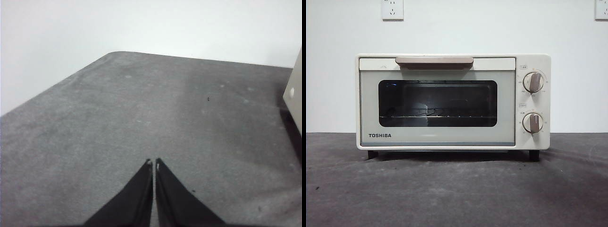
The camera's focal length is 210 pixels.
Would the hand remain short of the oven at (295, 94) following a 40 cm forward move along its axis?
Answer: No
How far does the oven at (295, 94) sit to either side of the jaws? Tell me briefly.
Answer: 23.0 cm to the right, more or less.
